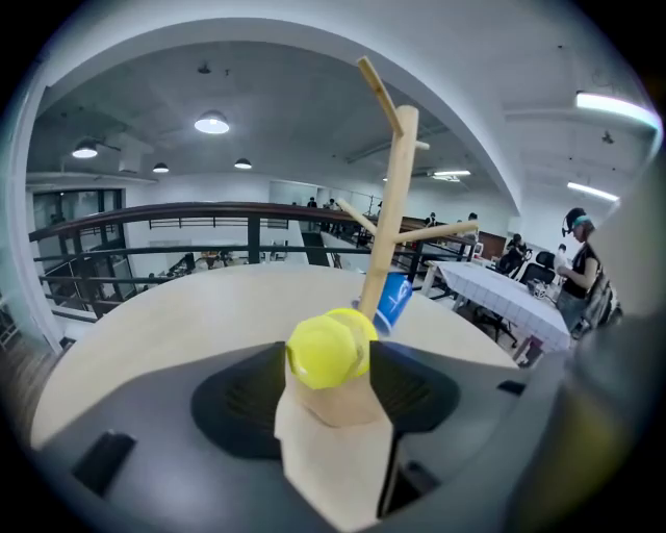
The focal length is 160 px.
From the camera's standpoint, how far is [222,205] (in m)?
0.635

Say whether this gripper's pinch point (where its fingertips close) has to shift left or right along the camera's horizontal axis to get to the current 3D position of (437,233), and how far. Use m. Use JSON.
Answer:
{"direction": "right", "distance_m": 0.077}

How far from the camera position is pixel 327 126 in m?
3.314

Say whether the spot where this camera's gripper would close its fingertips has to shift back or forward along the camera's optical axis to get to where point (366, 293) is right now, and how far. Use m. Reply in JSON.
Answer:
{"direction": "forward", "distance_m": 0.051}

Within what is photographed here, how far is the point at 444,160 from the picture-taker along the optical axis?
3.753m

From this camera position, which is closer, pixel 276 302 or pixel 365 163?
pixel 276 302

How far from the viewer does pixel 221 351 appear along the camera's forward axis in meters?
0.214

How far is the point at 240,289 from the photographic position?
1.327 ft

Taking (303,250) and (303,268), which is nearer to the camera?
(303,268)

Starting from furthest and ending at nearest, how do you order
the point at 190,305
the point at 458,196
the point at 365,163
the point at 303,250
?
1. the point at 365,163
2. the point at 458,196
3. the point at 303,250
4. the point at 190,305

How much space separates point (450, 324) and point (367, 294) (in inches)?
15.28

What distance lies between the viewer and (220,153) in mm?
3583

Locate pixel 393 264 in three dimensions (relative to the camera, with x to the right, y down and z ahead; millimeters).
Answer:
(1406, -29, 3386)

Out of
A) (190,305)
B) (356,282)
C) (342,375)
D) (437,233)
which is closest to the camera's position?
(342,375)

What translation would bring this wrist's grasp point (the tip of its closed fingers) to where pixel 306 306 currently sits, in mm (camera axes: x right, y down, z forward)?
(-71, 48, 273)

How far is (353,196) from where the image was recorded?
610.0 cm

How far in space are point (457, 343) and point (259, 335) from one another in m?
0.445

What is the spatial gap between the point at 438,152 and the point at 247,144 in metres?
5.644

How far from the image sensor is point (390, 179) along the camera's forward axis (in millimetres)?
122

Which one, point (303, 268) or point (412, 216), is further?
point (412, 216)

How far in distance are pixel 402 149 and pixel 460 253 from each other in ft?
8.171

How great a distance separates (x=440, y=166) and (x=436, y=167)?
172 millimetres

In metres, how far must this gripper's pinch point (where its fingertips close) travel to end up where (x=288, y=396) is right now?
0.152

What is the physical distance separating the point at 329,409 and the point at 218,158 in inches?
242.63

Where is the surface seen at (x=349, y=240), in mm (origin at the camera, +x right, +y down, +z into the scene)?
(586, -836, 5117)

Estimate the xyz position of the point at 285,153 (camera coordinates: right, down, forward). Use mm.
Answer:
(-1500, -3706, 4393)

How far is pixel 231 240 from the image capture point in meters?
4.767
